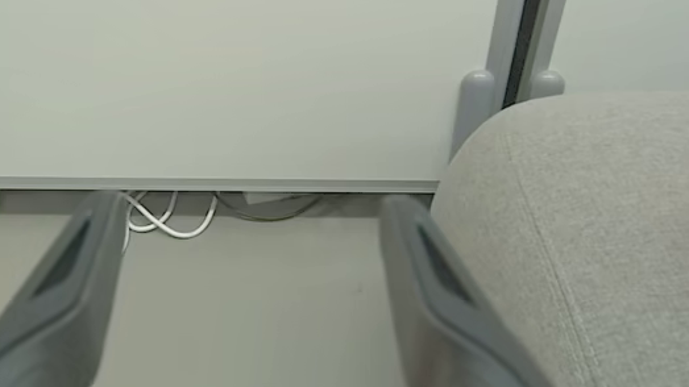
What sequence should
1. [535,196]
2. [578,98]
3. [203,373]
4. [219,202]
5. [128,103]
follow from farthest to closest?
[219,202], [128,103], [203,373], [578,98], [535,196]

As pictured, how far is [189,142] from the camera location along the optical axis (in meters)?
0.824

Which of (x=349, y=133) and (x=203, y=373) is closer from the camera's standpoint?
(x=203, y=373)

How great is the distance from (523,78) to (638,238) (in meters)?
0.479

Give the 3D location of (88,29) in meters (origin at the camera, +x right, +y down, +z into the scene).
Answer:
(-0.302, -0.194, 0.725)

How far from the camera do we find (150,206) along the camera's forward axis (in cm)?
92.7

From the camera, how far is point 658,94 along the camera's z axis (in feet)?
1.722

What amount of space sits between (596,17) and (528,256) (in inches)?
18.64

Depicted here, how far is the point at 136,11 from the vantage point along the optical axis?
2.348ft

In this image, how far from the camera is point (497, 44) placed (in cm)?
77.2

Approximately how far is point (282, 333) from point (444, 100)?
0.344 metres

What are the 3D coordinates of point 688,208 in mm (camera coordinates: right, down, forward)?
(187, 8, 377)

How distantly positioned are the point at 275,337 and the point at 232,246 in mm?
171

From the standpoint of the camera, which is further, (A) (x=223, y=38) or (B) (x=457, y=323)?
(A) (x=223, y=38)

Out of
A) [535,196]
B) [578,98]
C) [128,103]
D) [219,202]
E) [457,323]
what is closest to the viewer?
[457,323]

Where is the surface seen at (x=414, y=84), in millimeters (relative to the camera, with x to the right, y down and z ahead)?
(82, -132, 796)

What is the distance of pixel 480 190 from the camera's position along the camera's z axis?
0.469 meters

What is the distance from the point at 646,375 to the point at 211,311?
561 millimetres

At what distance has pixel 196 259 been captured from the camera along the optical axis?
2.768ft

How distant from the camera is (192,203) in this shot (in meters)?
0.942

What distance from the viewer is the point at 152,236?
0.878 m

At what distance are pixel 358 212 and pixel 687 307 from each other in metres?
0.640
